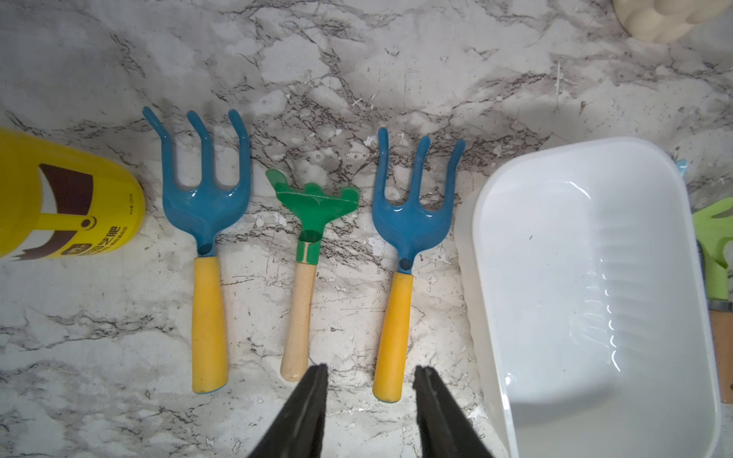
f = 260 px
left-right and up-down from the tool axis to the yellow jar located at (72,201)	18 cm left, then 3 cm up
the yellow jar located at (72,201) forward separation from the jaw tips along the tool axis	9 cm
